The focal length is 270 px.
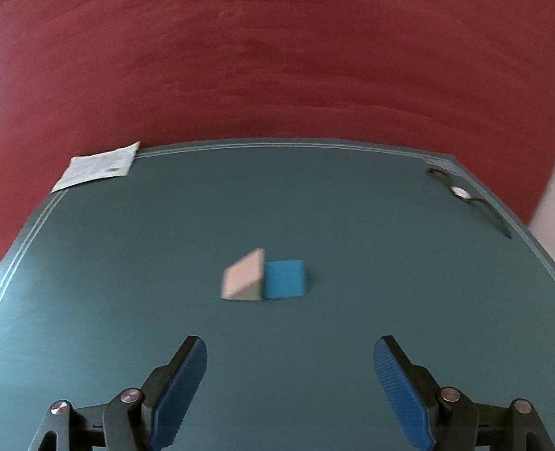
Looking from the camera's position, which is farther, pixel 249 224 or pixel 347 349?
pixel 249 224

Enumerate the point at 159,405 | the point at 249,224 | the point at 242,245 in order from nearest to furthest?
the point at 159,405 → the point at 242,245 → the point at 249,224

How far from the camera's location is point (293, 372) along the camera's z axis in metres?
0.15

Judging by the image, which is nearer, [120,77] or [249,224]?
[249,224]

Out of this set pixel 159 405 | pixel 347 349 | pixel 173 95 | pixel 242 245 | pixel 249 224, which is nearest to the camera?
pixel 159 405

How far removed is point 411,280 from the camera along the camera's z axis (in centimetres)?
22.3

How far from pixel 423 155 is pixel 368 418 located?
1.616 ft

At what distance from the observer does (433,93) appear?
0.43 metres

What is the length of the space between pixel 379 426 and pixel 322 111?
45.7 centimetres

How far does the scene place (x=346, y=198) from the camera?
1.052 feet

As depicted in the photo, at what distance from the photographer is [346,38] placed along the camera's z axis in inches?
14.69

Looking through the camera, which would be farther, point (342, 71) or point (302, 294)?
point (342, 71)

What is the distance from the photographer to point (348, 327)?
7.23 inches

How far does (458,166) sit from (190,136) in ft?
1.69

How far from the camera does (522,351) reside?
0.507ft

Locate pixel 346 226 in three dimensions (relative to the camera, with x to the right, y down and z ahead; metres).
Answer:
(0.071, 0.001, 0.278)

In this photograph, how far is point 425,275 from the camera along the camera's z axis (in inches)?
8.97

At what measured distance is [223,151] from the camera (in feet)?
1.36

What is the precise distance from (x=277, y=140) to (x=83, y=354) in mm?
409

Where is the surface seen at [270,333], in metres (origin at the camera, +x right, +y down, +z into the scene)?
(-0.005, 0.074, 0.178)

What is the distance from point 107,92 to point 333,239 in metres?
0.44

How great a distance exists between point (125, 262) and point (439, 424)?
256 mm

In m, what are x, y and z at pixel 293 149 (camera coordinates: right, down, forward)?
(0.024, -0.121, 0.428)
